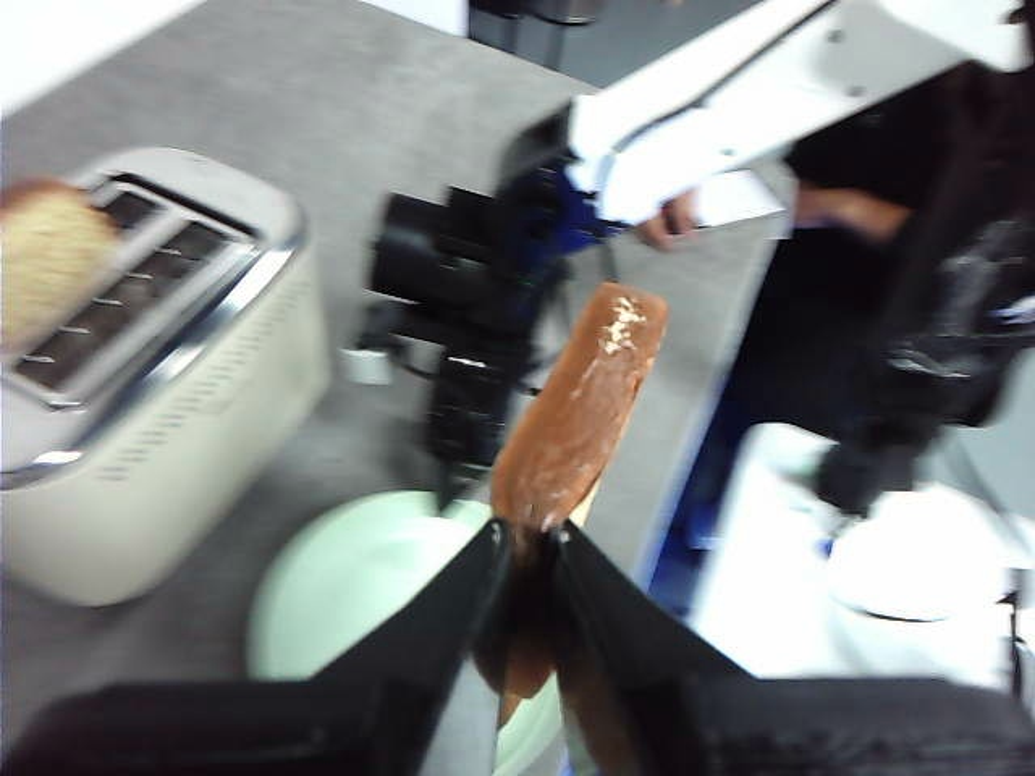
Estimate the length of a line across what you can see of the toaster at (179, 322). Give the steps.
Actual size ≈ 29.6 cm
Edge pixels: (78, 603), (235, 170)
Apparent size = √((235 − 78)² + (603 − 170)²) = 461 px
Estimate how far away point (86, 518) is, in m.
0.397
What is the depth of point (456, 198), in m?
0.414
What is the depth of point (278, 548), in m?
0.526
